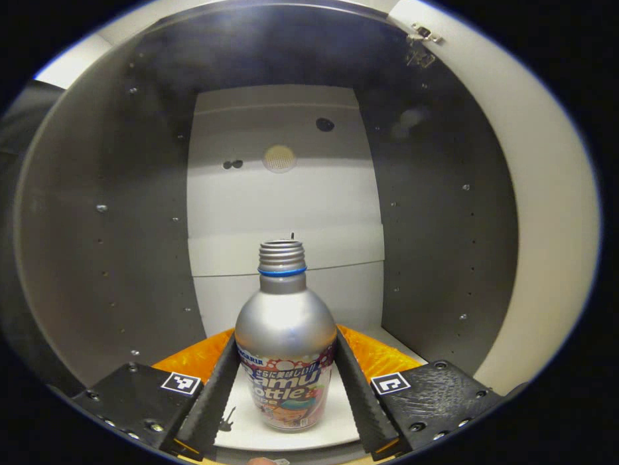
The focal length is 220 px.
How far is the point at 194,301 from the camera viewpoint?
292mm

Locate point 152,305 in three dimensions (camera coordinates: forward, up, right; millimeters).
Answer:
(177, -94, -174)

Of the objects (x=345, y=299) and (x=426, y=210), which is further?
(x=345, y=299)

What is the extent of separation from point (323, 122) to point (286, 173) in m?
0.149

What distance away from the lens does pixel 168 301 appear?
0.705 ft

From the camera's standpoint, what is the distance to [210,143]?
1.072ft

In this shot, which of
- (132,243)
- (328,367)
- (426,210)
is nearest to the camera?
(328,367)

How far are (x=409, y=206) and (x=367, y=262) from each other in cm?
13.1

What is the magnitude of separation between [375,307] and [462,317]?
0.200 m

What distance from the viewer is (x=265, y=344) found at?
82mm

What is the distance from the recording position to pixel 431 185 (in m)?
0.228

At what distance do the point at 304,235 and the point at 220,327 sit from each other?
9.27 inches

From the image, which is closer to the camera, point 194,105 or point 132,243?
point 132,243

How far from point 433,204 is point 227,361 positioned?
0.884ft

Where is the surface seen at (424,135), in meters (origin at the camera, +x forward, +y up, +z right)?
(0.216, 0.139, 0.150)

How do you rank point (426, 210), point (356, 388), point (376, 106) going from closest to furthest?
point (356, 388) < point (426, 210) < point (376, 106)

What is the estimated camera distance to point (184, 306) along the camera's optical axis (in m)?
0.255

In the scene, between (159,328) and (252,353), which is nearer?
(252,353)

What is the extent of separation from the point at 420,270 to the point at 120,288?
13.81 inches

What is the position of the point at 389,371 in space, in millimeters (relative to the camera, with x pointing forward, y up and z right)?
(74, -73, 39)

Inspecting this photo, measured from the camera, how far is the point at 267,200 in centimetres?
33.7

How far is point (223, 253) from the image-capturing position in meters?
0.318

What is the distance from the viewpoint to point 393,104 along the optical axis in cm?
26.1
